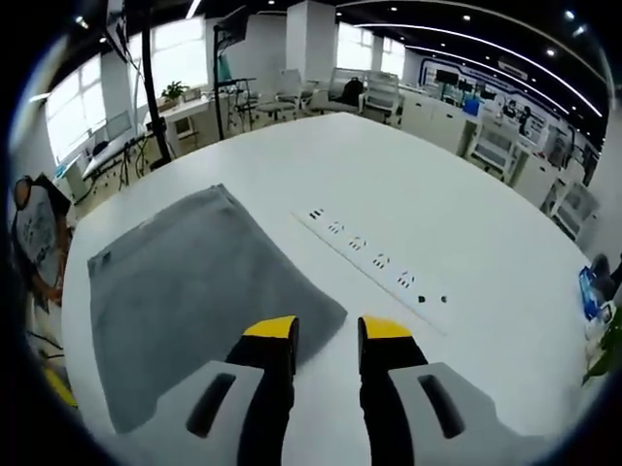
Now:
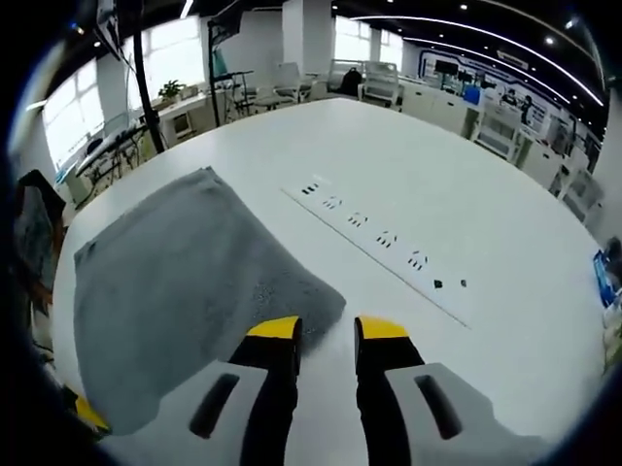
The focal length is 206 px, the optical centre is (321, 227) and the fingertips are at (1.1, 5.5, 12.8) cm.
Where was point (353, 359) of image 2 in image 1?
[356, 359]
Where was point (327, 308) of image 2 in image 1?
[332, 318]
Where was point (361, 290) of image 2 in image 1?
[359, 304]
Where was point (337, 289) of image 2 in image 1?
[340, 302]
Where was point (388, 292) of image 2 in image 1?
[381, 306]
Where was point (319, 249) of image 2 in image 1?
[325, 269]
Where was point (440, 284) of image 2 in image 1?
[423, 299]
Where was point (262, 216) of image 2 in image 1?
[277, 240]
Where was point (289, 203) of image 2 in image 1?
[298, 227]
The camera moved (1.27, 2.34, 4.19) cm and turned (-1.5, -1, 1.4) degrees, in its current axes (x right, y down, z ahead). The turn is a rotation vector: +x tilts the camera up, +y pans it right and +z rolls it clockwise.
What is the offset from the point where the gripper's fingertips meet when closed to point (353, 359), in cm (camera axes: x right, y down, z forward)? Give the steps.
Match in image 1: (356, 359)
Lens distortion: too large to triangulate
Depth by eye ~ 13.3 cm
Right of the camera ~ 2.4 cm
Down from the camera ~ 10.2 cm
Offset = (right, down, depth) - fingertips = (2.4, 10.2, 13.3) - (1.1, 5.5, 12.8) = (1.3, 4.7, 0.5) cm
Would closing now pinch that exact spot? no
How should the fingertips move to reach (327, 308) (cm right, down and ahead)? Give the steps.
Match in image 1: (332, 318)
Lens distortion: small
With the camera's turn undone = (332, 318) rotated by (1.5, 1, -1.4) degrees = (338, 311)
Shift in x = 338 - 327 = 11 px
Pixels from centre = 338 - 321 = 17 px
Depth = (focal length * move right - pixels from centre * move ahead) / shift = (206 * 1.27 - 17 * 4.19) / 11 = (261.62 - 71.23) / 11 = 190.39 / 11 = 17.3 cm
Right of the camera ~ 0.5 cm
Down from the camera ~ 7.3 cm
Offset = (right, down, depth) - fingertips = (0.5, 7.3, 17.3) - (1.1, 5.5, 12.8) = (-0.6, 1.8, 4.5) cm
Would closing now pinch that exact spot? no
